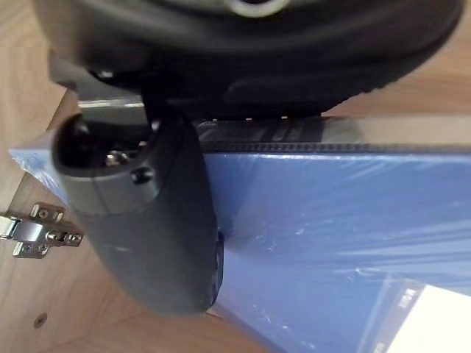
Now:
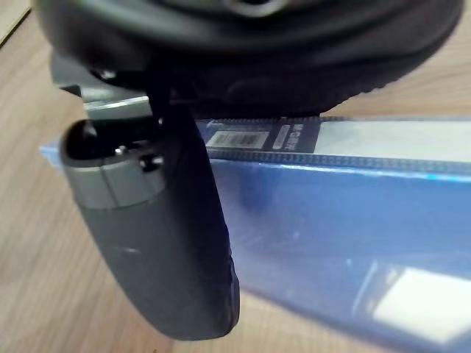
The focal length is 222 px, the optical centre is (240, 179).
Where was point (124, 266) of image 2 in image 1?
on the gripper
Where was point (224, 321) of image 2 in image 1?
on the gripper
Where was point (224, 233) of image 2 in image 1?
on the gripper
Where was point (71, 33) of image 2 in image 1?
on the gripper
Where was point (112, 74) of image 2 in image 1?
on the gripper
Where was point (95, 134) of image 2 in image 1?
on the gripper
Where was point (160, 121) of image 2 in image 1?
on the gripper
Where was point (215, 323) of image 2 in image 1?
on the gripper
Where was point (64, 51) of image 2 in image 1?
on the gripper
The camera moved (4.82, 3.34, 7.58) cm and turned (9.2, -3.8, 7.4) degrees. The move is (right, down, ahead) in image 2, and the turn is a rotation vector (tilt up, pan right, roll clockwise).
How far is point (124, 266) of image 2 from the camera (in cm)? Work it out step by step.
In image 1: it moves with the camera, so can't triangulate
Estimated depth ≈ 5.2 cm
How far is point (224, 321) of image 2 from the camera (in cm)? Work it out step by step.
In image 1: it moves with the camera, so can't triangulate
Estimated depth ≈ 6.5 cm
